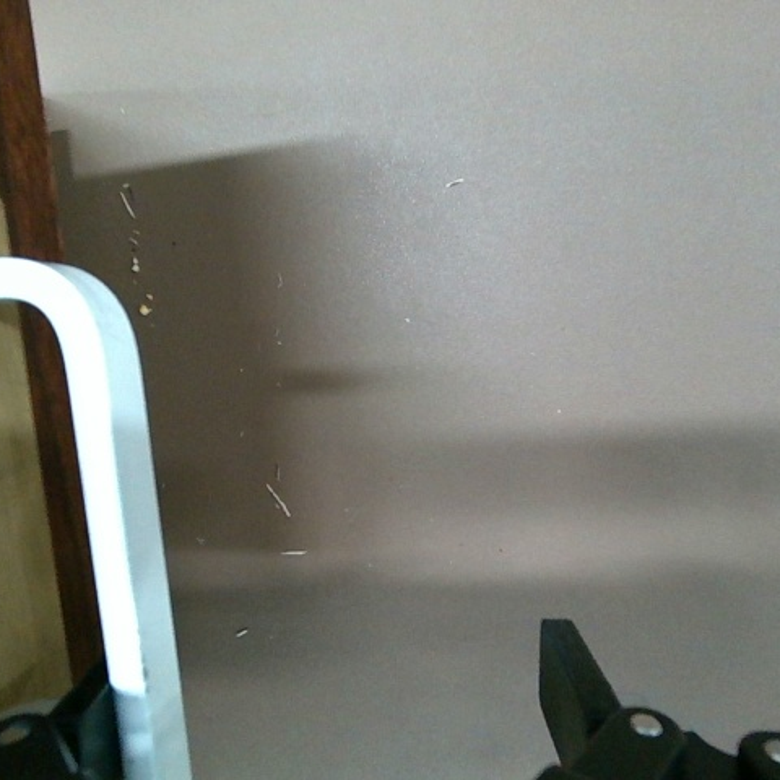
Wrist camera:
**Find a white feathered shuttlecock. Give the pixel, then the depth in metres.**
There isn't a white feathered shuttlecock in this view.

